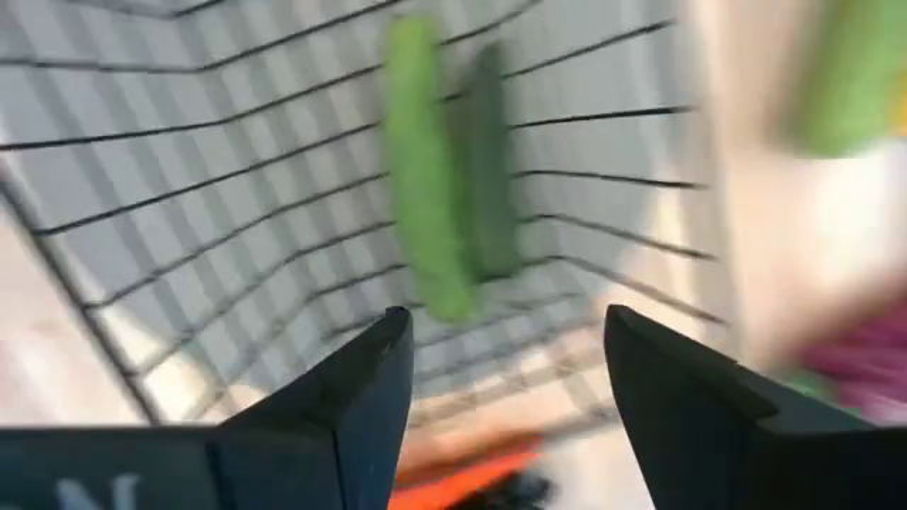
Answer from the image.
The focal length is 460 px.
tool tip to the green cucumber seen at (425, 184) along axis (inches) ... 5.2
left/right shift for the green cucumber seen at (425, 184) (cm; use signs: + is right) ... -2.5
